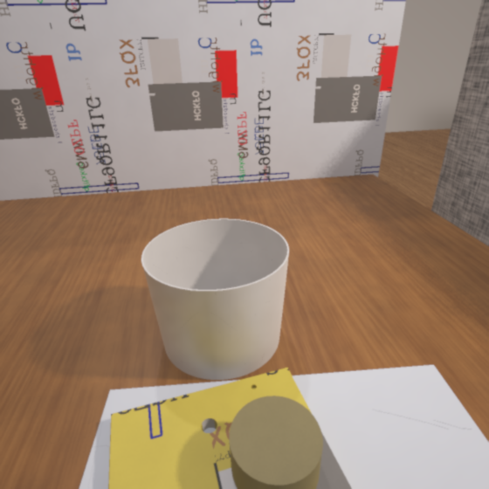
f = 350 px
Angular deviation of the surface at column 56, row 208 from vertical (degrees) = 90
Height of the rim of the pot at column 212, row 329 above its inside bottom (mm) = 79
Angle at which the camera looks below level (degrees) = 28
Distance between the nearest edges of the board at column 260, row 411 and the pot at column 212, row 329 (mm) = 10
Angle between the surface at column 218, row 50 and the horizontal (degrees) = 90
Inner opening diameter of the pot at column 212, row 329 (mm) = 109
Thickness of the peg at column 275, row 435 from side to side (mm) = 50
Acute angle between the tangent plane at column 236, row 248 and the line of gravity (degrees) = 4
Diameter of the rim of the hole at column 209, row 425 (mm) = 10
